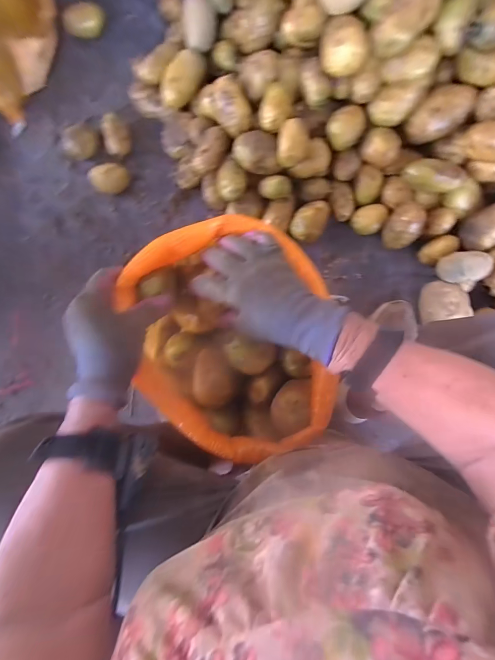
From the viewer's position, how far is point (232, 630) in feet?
0.528

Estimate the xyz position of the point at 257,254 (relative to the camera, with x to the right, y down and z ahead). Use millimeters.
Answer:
(10, -79, 316)

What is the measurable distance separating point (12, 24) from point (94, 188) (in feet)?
1.198

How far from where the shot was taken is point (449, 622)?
5.18 inches

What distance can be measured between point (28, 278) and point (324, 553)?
2.633 feet

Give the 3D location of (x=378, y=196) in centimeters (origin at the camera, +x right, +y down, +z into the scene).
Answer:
(27.2, -27.8, 62.6)

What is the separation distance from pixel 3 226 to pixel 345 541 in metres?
0.884

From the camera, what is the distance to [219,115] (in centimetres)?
57.5

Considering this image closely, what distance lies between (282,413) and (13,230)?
0.736 m

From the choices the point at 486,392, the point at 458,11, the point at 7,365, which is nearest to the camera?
the point at 486,392

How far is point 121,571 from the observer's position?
0.274m

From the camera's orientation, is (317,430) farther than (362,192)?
No

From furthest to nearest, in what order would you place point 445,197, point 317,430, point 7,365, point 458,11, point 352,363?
point 7,365 → point 445,197 → point 458,11 → point 317,430 → point 352,363

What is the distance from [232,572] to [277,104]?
65.8 centimetres

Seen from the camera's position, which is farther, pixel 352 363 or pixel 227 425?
pixel 227 425

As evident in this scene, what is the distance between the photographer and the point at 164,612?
0.185 metres

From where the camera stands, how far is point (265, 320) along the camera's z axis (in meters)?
0.297

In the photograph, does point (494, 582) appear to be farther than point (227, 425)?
No

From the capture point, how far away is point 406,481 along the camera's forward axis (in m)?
0.279

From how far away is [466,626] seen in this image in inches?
5.15

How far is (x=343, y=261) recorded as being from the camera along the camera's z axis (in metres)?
0.645

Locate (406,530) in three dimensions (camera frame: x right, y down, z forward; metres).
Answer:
(0.090, 0.114, 0.171)

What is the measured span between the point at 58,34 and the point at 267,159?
61.3cm
